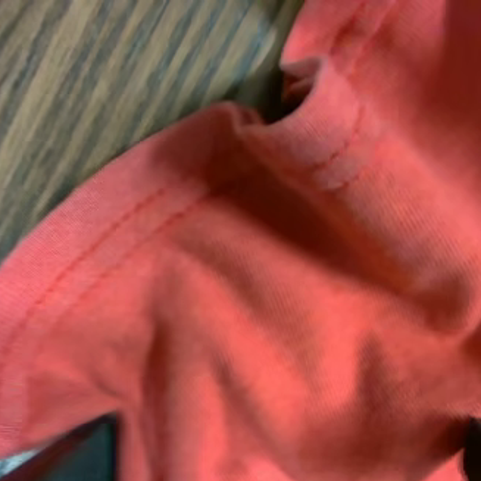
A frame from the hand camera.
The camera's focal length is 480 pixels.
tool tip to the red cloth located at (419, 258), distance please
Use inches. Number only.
1.7
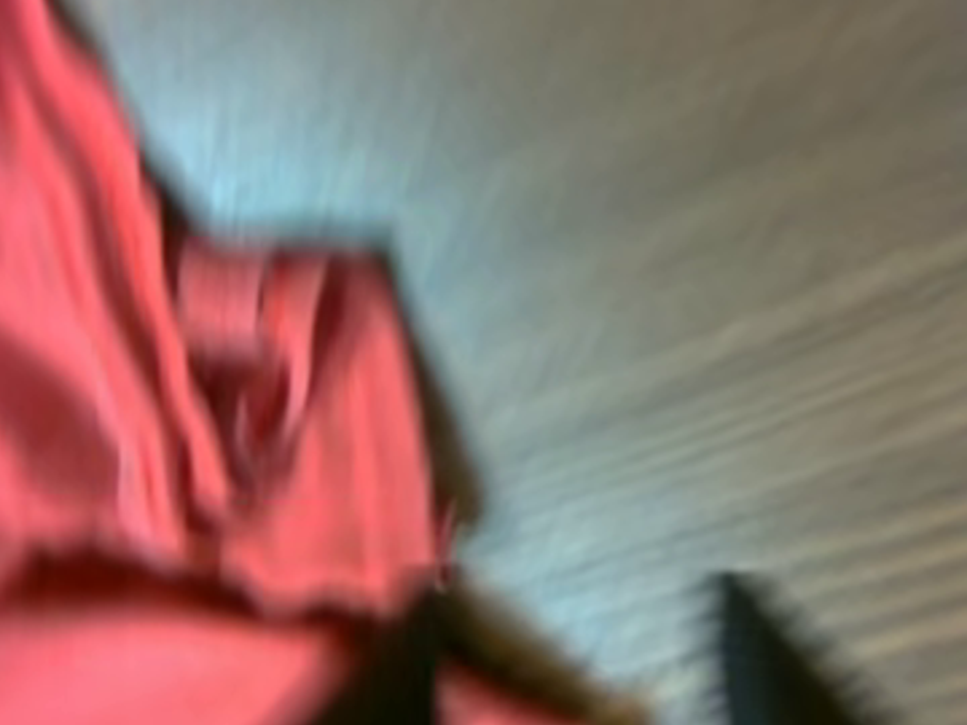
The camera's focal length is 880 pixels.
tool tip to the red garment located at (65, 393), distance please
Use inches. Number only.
7.4
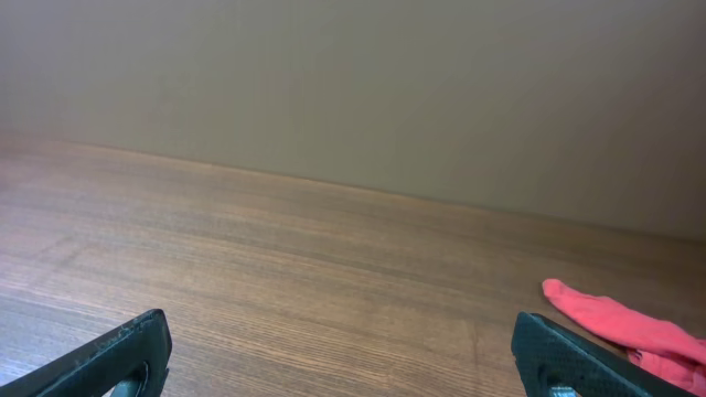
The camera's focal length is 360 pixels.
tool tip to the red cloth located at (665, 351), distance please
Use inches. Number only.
15.5
